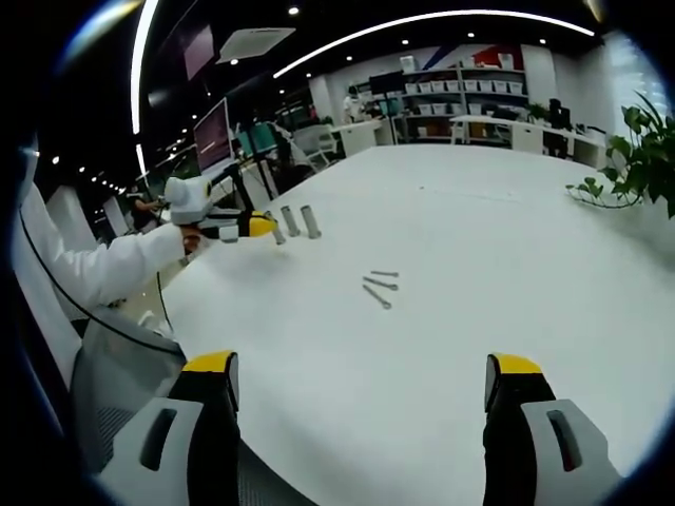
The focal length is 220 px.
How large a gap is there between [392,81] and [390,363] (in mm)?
4060

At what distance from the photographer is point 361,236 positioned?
1.308ft

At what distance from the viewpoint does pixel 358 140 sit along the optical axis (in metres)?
3.127

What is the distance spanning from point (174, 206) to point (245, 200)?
2.246ft

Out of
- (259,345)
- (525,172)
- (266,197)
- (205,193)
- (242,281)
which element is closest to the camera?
(259,345)

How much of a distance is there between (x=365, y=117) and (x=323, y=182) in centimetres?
422.0

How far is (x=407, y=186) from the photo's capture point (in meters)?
0.545

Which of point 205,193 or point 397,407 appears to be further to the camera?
point 205,193

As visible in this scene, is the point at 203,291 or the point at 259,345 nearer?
the point at 259,345

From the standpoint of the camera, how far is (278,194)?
2.241 metres

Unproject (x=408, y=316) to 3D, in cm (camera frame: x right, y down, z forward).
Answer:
(6.4, 6.5, 24.0)

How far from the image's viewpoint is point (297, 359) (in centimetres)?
22.6

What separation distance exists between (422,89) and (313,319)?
17.728 ft

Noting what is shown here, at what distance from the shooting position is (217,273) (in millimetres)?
423

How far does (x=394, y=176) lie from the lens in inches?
24.76

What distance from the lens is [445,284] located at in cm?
26.3

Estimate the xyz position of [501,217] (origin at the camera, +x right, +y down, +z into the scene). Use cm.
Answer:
(28.0, -7.7, 34.6)

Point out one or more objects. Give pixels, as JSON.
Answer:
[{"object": "white sleeve", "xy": [105, 269]}]
